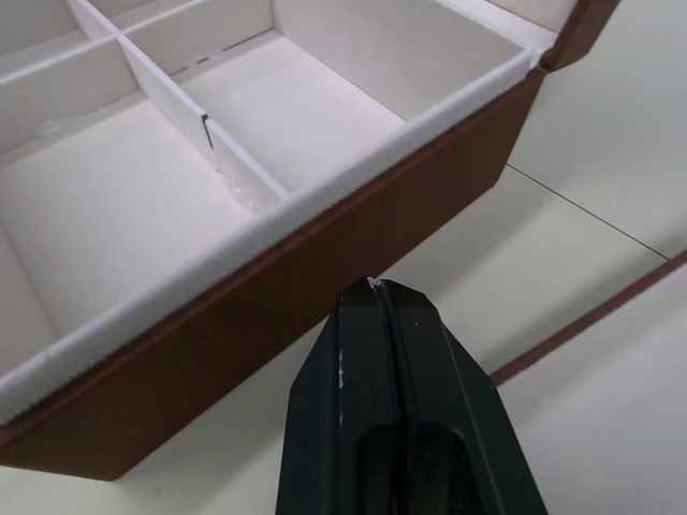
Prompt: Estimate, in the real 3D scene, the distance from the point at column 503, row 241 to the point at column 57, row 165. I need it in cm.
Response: About 18.3 cm.

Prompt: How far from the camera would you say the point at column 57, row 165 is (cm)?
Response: Approximately 17.3 cm.

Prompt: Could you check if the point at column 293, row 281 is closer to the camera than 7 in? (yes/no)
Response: yes

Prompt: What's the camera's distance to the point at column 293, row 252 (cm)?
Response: Close to 9.8 cm.

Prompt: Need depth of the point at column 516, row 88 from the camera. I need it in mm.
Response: 123 mm from the camera.

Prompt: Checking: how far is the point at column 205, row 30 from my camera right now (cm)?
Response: 19.4 cm.

